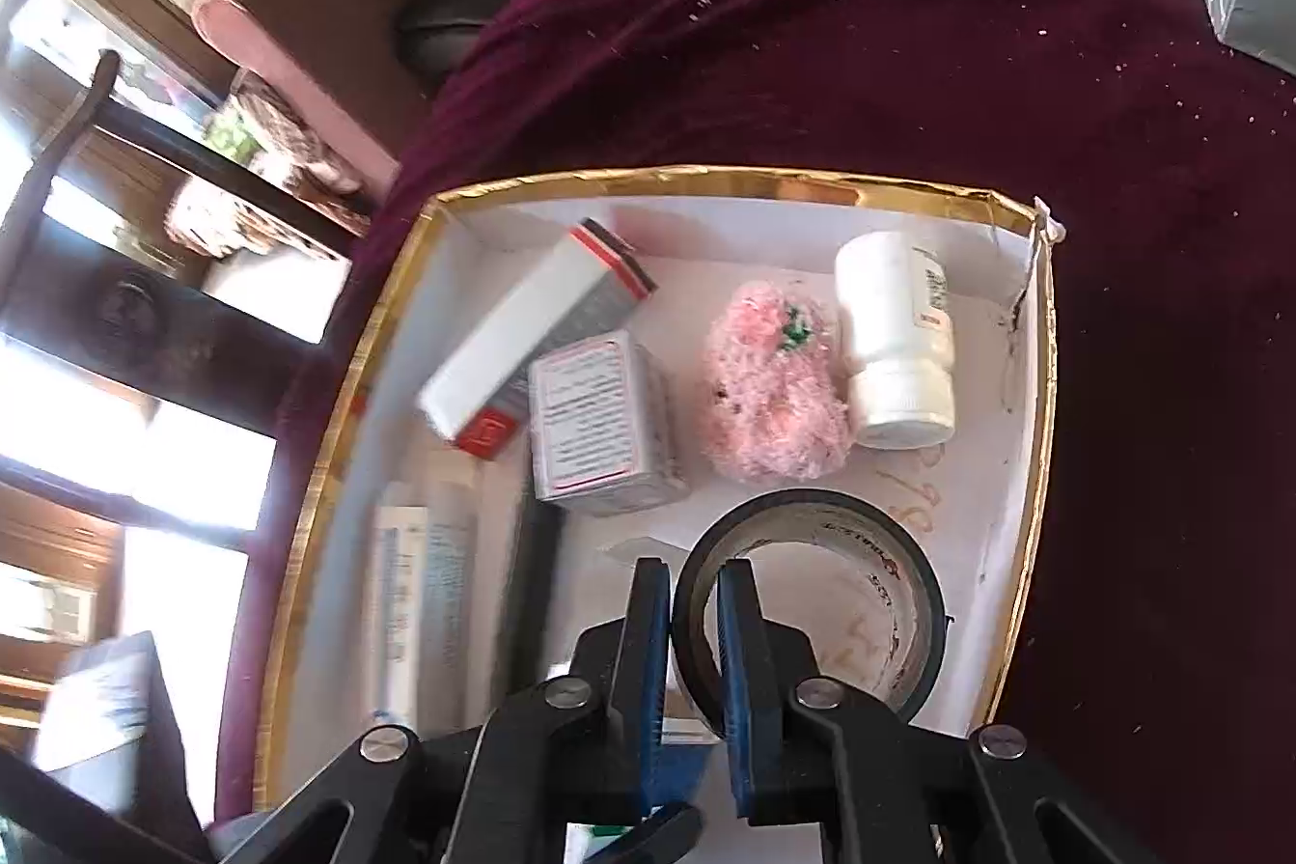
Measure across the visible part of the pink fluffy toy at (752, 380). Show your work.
Real size ~ 3.7 cm
Edge pixels: (703, 382), (836, 379)
Size in pixels = sqrt((836 - 703)**2 + (382 - 379)**2) = 133 px
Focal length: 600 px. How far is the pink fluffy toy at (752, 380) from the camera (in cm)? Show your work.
Depth = focal length * real size / size in pixels = 600 * 3.7 / 133 = 16.7 cm
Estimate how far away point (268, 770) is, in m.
0.174
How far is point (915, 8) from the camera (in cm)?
20.9
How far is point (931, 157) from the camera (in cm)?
18.8
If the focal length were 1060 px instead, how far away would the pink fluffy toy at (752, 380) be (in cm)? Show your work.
Depth = focal length * real size / size in pixels = 1060 * 3.7 / 133 = 29.5 cm
